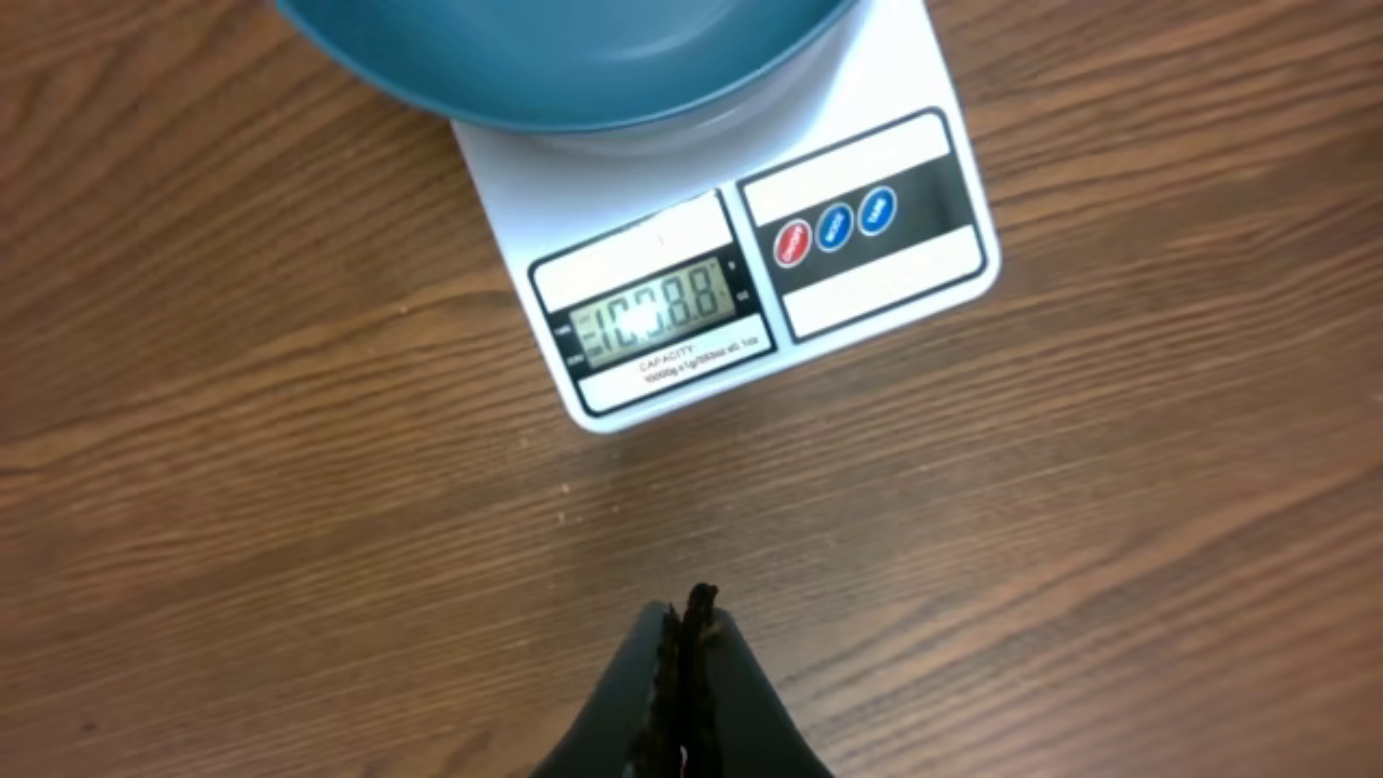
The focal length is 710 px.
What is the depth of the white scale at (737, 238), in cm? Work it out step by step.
Real size ≈ 15.1 cm
Opposite edges: (516, 285), (967, 134)
Apparent size = √((967 − 516)² + (285 − 134)²) = 476 px
Distance = focal length × real size ÷ apparent size = 710 × 15.1 ÷ 476 = 22.5 cm
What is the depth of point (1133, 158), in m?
0.236
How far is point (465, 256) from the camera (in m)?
0.251
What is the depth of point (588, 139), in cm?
21.6
